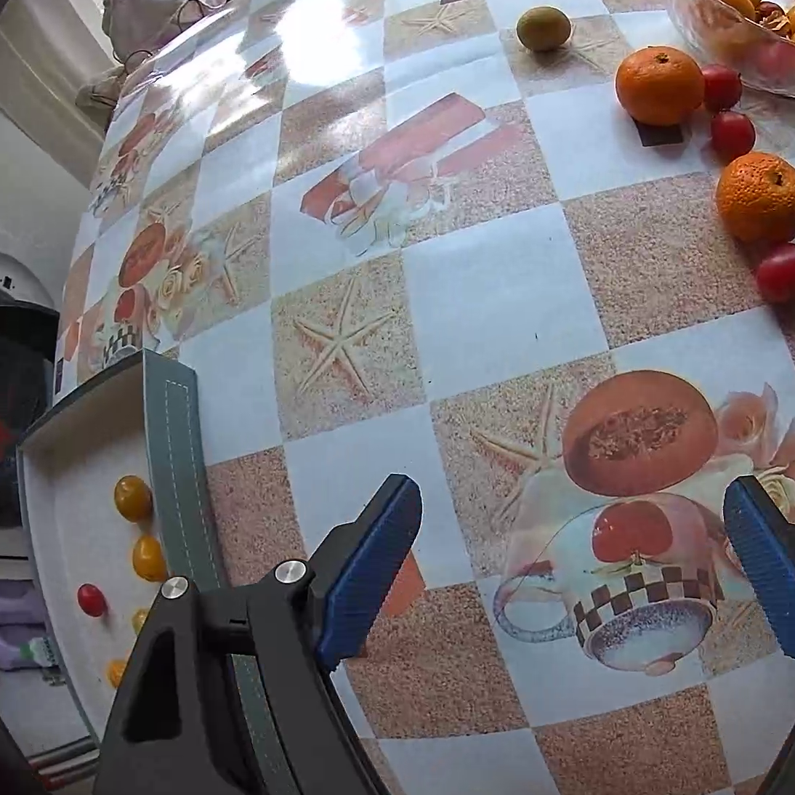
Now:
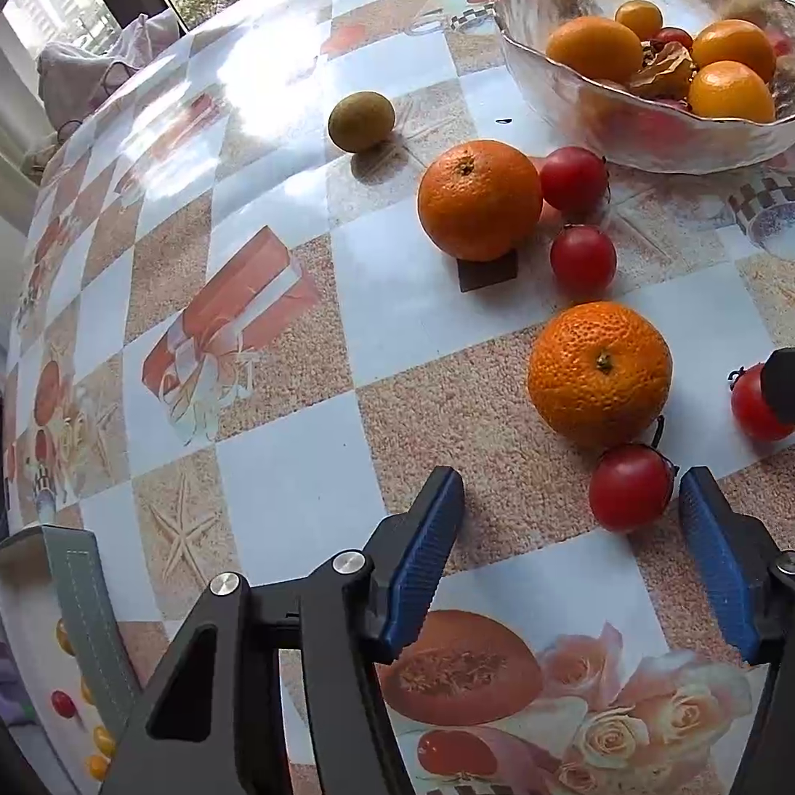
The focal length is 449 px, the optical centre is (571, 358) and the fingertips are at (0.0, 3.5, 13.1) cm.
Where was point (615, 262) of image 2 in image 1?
[754, 139]
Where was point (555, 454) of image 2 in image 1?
[723, 253]
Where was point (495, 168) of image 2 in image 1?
[683, 62]
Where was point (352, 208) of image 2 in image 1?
[540, 86]
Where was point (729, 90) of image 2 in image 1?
out of view
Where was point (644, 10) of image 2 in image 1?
out of view
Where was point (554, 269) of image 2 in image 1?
[713, 137]
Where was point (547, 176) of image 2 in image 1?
[707, 78]
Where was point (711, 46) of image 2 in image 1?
out of view
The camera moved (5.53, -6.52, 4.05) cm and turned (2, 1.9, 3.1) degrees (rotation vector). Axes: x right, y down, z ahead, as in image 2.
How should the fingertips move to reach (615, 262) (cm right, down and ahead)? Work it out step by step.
Same point in image 1: (754, 139)
Lens distortion: too large to triangulate
Depth ~ 13.1 cm
Right of the camera = (x - centre x) * depth / focal length = (615 - 571) * 13.1 / 449 = 1.3 cm
Down from the camera = (y - centre y) * depth / focal length = (262 - 358) * 13.1 / 449 = -2.8 cm
From the fingertips = (right, down, depth) - fingertips = (1.3, -2.8, 13.1) - (0.0, 3.5, 13.1) = (1.3, -6.3, 0.0) cm
Would the fingertips close on that exact spot? no
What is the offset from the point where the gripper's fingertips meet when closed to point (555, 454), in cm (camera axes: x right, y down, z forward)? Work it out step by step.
Same point in image 1: (723, 253)
Lens distortion: small
Corrected for the turn = (723, 253) rotated by (-2, -1.9, -3.1) degrees = (700, 263)
Parallax in y = 263 - 454 = -191 px
Pixels from centre = 263 - 358 = -95 px
Depth = (focal length * move down - pixels from centre * move ahead) / parallax = (449 * (-6.52) - (-95) * 4.05) / (-191) = (-2927.48 - (-384.75)) / (-191) = -2542.73 / (-191) = 13.3 cm
Right of the camera = (x - centre x) * depth / focal length = (555 - 571) * 13.3 / 449 = -0.5 cm
Down from the camera = (y - centre y) * depth / focal length = (454 - 358) * 13.3 / 449 = 2.8 cm
From the fingertips = (right, down, depth) - fingertips = (-0.5, 2.8, 13.3) - (0.0, 3.5, 13.1) = (-0.5, -0.7, 0.2) cm
Would the fingertips close on that exact spot? yes
